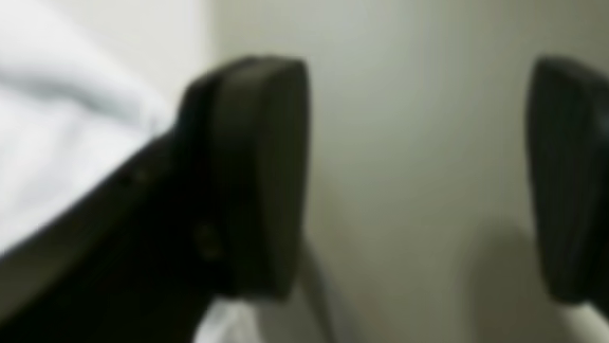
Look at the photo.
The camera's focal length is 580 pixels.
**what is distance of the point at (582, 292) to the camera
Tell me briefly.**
Around 3.4 inches.

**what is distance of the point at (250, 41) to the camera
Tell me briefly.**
Around 8.7 inches.

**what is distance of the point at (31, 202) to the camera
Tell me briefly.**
Around 9.9 inches.

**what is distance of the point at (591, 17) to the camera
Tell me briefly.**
Around 6.4 inches.

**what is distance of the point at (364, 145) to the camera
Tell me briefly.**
Around 7.5 inches.

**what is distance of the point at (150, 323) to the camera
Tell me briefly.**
Around 3.2 inches.

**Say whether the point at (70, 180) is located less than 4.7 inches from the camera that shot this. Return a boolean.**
false

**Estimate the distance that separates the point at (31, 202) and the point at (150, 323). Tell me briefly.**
7.5 inches

